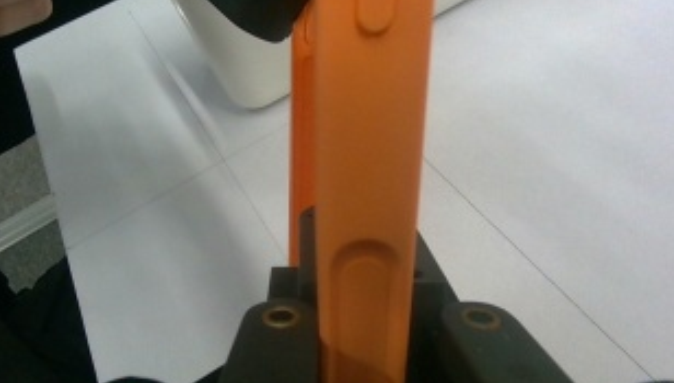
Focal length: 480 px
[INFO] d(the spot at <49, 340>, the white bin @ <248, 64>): 234 mm
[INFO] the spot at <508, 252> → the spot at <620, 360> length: 60 mm
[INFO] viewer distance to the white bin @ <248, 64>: 277 mm
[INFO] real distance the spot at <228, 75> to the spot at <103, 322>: 156 mm
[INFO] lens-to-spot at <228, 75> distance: 284 mm
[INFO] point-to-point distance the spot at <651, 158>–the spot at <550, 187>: 49 mm
